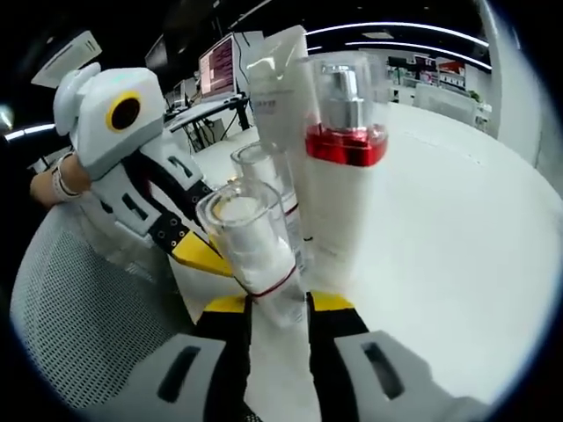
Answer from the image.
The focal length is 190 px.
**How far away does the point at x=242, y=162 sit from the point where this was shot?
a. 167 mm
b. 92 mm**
b

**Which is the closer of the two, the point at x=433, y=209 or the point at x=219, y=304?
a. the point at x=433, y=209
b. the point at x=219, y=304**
b

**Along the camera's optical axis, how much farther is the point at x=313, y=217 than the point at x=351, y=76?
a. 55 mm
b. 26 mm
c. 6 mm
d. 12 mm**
a

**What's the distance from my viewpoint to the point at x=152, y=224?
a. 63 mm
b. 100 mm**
b

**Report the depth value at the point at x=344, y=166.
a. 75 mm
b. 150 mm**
a

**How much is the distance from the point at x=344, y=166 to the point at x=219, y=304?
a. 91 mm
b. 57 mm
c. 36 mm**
a

